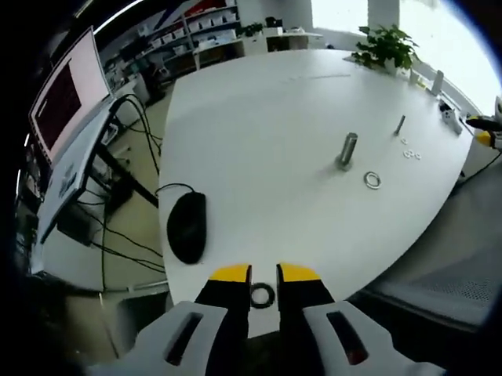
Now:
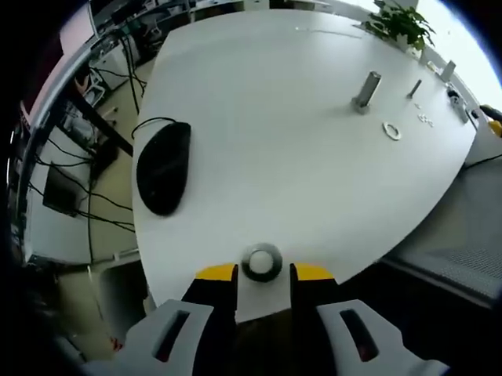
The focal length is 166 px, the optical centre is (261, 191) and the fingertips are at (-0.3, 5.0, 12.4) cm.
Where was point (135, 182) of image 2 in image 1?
[164, 236]
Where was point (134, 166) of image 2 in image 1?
[162, 223]
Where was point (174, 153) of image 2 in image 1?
[195, 218]
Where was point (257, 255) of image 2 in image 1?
[257, 290]
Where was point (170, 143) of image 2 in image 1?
[192, 210]
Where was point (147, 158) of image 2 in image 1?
[174, 220]
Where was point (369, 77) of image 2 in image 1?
[347, 140]
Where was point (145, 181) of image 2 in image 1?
[175, 238]
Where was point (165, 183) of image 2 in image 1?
[191, 241]
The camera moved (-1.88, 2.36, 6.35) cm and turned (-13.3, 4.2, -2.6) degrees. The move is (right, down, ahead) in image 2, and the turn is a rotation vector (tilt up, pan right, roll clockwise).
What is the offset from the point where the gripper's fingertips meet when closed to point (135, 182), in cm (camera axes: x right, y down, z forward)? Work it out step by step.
In image 1: (164, 236)
Lens distortion: too large to triangulate
Estimated depth ≈ 16.6 cm
Right of the camera ≈ -16.1 cm
Down from the camera ≈ -1.1 cm
Offset = (right, down, depth) - fingertips = (-16.1, -1.1, 16.6) - (-0.3, 5.0, 12.4) = (-15.8, -6.1, 4.2) cm
Is that point where the fingertips would close? no
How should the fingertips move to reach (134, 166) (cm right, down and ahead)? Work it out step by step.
In image 1: (162, 223)
Lens distortion: too large to triangulate
Estimated depth ≈ 17.4 cm
Right of the camera ≈ -17.2 cm
Down from the camera ≈ -3.4 cm
Offset = (right, down, depth) - fingertips = (-17.2, -3.4, 17.4) - (-0.3, 5.0, 12.4) = (-16.9, -8.4, 5.0) cm
Is that point where the fingertips would close? no
